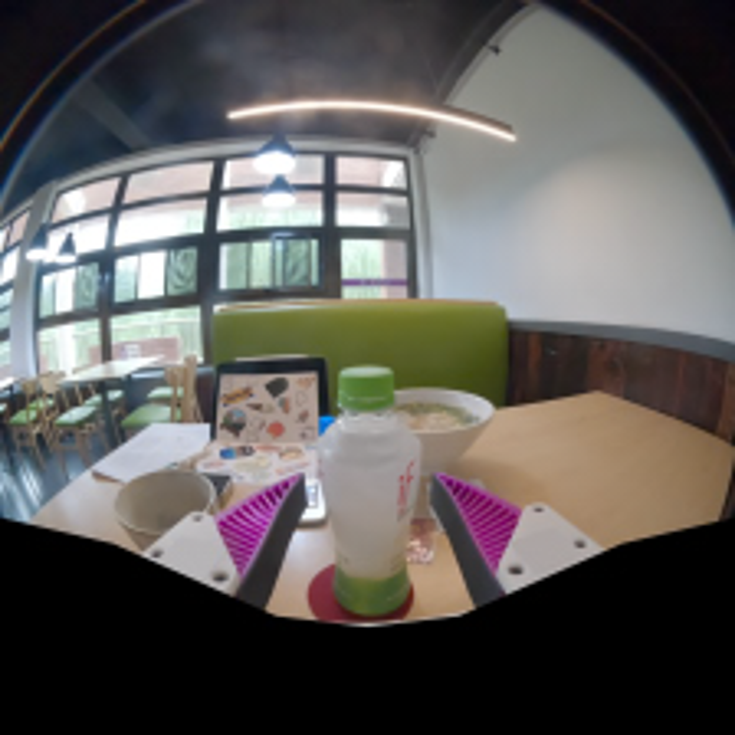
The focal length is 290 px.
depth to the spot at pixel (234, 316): 107 centimeters
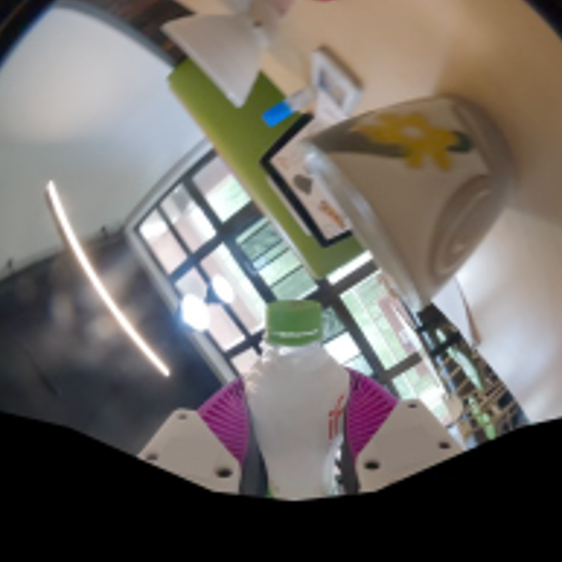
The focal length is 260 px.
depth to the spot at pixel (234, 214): 312 centimeters
